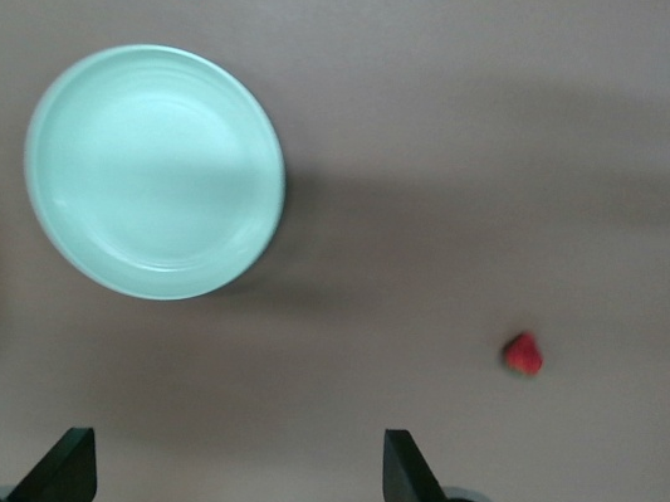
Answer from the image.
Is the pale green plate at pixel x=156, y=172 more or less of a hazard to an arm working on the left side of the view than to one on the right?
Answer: more
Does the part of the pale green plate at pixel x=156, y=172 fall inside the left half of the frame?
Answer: yes
